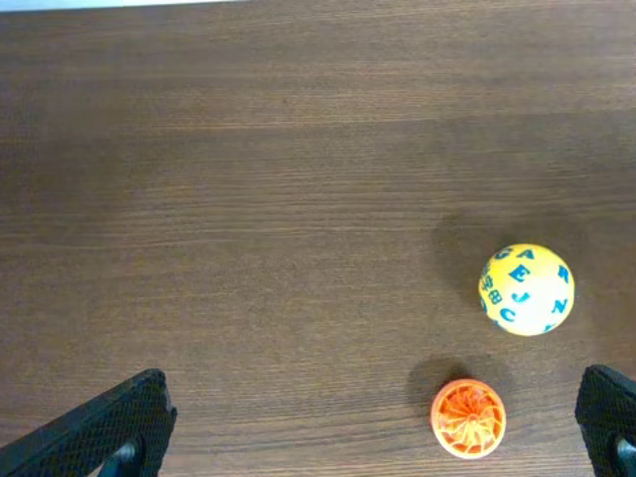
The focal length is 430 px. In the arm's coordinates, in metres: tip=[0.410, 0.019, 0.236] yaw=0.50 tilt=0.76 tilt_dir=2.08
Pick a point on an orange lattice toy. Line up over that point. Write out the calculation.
Orange lattice toy: pixel (467, 408)
Spot straight below the gripper: (383, 379)
Gap right in the picture ≈ 0.058 m
Gap up in the picture ≈ -0.018 m
Picture right, in the arm's axes = (cos(yaw), sin(yaw)) = (cos(0.50), sin(0.50)) = (0.878, 0.479)
Picture up, in the arm's axes = (-sin(yaw), cos(yaw)) = (-0.479, 0.878)
Move = gap right · picture right + gap up · picture up = 0.058 · (0.878, 0.479) + (-0.018) · (-0.479, 0.878) = (0.060, 0.012) m
New position = tip + move = (0.410, 0.019) + (0.060, 0.012) = (0.470, 0.031) m
Length of the move = √(0.060² + 0.012²) = 0.061 m
Lined up to begin with (within 0.02 m)? 0.061 ≥ 0.02, so no
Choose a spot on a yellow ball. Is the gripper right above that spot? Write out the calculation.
Yellow ball: pixel (526, 284)
Spot straight below the gripper: (383, 379)
Gap right in the picture ≈ 0.097 m
Gap up in the picture ≈ 0.062 m
Picture right, in the arm's axes = (cos(yaw), sin(yaw)) = (cos(0.50), sin(0.50)) = (0.878, 0.479)
Picture up, in the arm's axes = (-sin(yaw), cos(yaw)) = (-0.479, 0.878)
Move = gap right · picture right + gap up · picture up = 0.097 · (0.878, 0.479) + 0.062 · (-0.479, 0.878) = (0.055, 0.101) m
New position = tip + move = (0.410, 0.019) + (0.055, 0.101) = (0.465, 0.120) m
Length of the move = √(0.055² + 0.101²) = 0.115 m
Lined up (within 0.02 m)? 0.115 ≥ 0.02, so no
